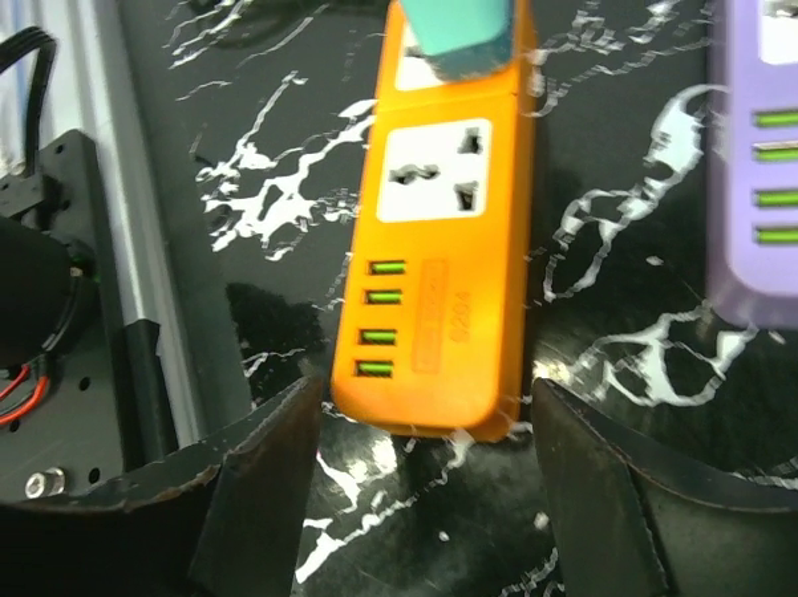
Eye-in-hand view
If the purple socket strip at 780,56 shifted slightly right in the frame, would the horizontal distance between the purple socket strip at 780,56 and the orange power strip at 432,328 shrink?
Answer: no
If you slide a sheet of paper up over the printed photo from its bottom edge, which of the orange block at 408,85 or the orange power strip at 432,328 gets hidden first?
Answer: the orange power strip
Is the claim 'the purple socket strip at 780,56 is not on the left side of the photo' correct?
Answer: yes
